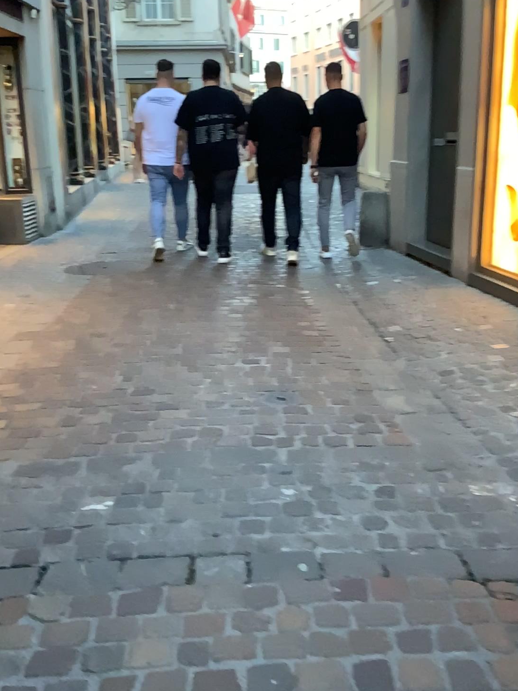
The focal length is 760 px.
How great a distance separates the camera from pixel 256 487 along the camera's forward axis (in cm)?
273

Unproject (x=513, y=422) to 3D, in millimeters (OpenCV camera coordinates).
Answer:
(1072, 327, 3201)

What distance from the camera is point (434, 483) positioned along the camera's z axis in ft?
8.94

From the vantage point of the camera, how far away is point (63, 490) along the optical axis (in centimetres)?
273

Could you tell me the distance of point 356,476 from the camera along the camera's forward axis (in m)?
2.80

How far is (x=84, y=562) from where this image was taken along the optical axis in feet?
7.47

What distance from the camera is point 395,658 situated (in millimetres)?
1817

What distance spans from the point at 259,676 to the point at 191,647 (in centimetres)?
20

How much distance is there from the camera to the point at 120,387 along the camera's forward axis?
379cm

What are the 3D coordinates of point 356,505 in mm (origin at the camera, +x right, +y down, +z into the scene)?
(329, 541, 2590)

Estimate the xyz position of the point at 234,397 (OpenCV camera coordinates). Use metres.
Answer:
(-0.12, 0.25, 3.62)

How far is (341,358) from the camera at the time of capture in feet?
13.7

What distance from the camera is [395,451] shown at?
3.01 metres

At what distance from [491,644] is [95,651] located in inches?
38.0
